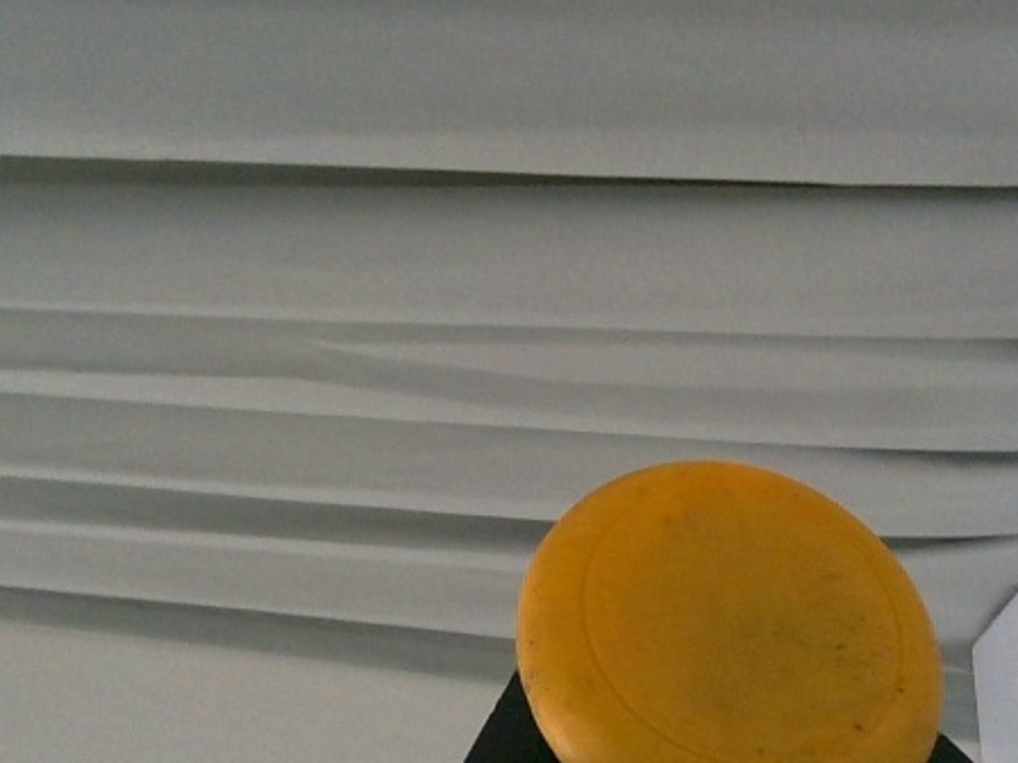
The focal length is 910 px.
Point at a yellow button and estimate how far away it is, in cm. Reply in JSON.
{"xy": [732, 673], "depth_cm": 7.1}
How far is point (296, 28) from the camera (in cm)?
35.7
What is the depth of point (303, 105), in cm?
38.2
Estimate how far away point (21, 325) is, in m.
0.538
